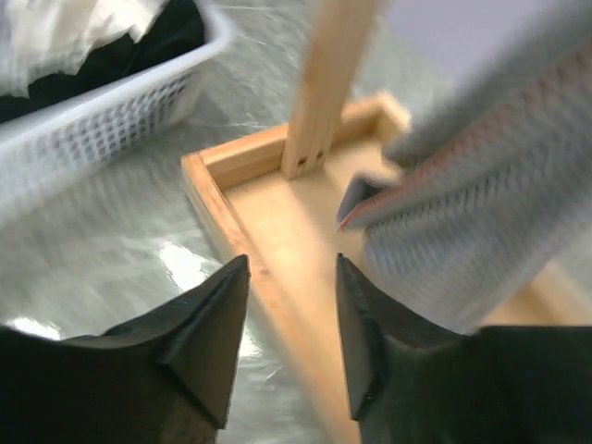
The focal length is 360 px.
* **Euclidean distance to the white basket at pixel x=54, y=145 from fingertips:** 23.0 cm
